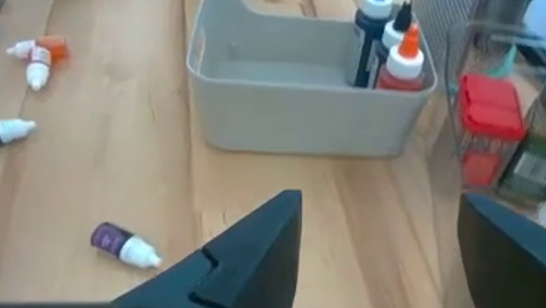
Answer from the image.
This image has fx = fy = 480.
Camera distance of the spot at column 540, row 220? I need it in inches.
Around 14.8 in.
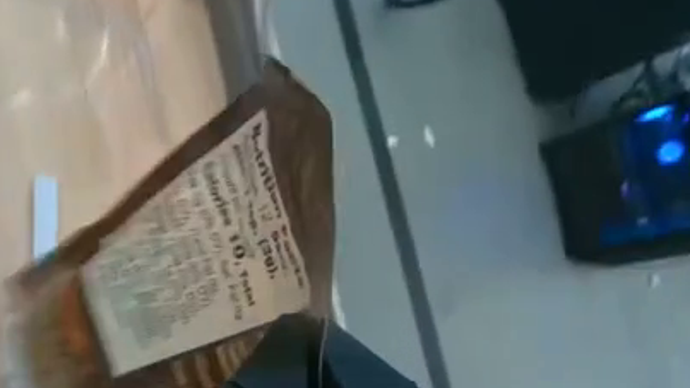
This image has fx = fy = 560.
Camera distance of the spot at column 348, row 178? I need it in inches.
Around 61.3 in.
